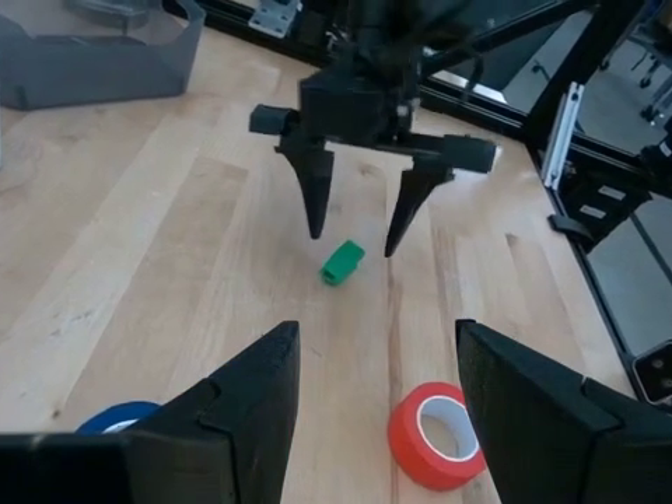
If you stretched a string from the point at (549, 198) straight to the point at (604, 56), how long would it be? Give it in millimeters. 202 millimeters
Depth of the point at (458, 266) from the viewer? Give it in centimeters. 42.8 centimeters
